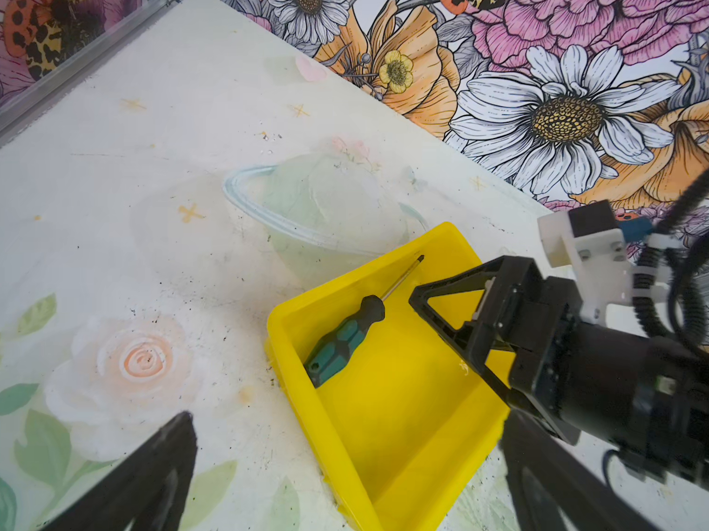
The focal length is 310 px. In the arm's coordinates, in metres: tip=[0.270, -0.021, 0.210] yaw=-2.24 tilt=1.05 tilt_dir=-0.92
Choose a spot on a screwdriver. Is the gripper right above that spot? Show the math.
Screwdriver: at (329, 357)
Spot straight below the gripper: (245, 447)
Error right in the picture ≈ 0.054 m
Error up in the picture ≈ 0.062 m
Picture right, in the arm's axes = (cos(yaw), sin(yaw)) = (cos(-2.24), sin(-2.24)) = (-0.620, -0.784)
Picture up, in the arm's axes = (-sin(yaw), cos(yaw)) = (0.784, -0.620)
Move = error right · picture right + error up · picture up = 0.054 · (-0.620, -0.784) + 0.062 · (0.784, -0.620) = (0.015, -0.081) m
New position = tip + move = (0.270, -0.021) + (0.015, -0.081) = (0.285, -0.102) m
Distance to move = √(0.015² + (-0.081)²) = 0.082 m
Lined up (within 0.02 m)? 0.082 ≥ 0.02, so no
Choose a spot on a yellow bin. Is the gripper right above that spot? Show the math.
Yellow bin: at (401, 423)
Spot straight below the gripper: (245, 447)
Error right in the picture ≈ 0.143 m
Error up in the picture ≈ 0.019 m
Picture right, in the arm's axes = (cos(yaw), sin(yaw)) = (cos(-2.24), sin(-2.24)) = (-0.620, -0.784)
Picture up, in the arm's axes = (-sin(yaw), cos(yaw)) = (0.784, -0.620)
Move = error right · picture right + error up · picture up = 0.143 · (-0.620, -0.784) + 0.019 · (0.784, -0.620) = (-0.074, -0.124) m
New position = tip + move = (0.270, -0.021) + (-0.074, -0.124) = (0.196, -0.145) m
Distance to move = √((-0.074)² + (-0.124)²) = 0.144 m
Lined up (within 0.02 m)? 0.144 ≥ 0.02, so no
